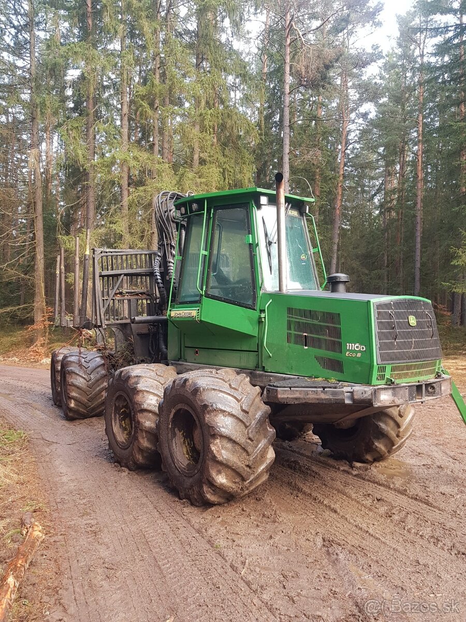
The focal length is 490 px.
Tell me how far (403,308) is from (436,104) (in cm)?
2025

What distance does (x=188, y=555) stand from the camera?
3748 millimetres

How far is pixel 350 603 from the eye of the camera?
3129 mm

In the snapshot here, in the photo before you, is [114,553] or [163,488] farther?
[163,488]

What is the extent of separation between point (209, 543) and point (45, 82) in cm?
2091

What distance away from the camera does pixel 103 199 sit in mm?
18656

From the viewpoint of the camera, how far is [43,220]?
2681cm

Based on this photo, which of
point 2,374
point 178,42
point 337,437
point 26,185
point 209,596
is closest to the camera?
point 209,596

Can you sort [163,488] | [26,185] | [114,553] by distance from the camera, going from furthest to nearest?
1. [26,185]
2. [163,488]
3. [114,553]

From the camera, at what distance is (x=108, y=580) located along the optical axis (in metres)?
3.43

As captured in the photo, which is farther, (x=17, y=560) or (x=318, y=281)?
(x=318, y=281)

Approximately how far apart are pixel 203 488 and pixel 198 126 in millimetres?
16188

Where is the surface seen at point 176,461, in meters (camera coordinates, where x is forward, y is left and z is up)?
(5.04, 0.59, -1.55)

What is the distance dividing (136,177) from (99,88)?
13.2 ft

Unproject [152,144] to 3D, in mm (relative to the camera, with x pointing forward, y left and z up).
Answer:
(19109, 3154, 6522)

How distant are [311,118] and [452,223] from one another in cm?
741

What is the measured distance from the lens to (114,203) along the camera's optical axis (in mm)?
19266

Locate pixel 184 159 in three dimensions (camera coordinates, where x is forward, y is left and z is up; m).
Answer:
(18.92, 1.88, 5.86)

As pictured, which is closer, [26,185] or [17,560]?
[17,560]

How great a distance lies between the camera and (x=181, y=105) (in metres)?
18.9

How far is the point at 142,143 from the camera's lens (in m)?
20.2

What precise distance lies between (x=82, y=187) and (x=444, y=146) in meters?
18.2

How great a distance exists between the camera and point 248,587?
3.32 metres
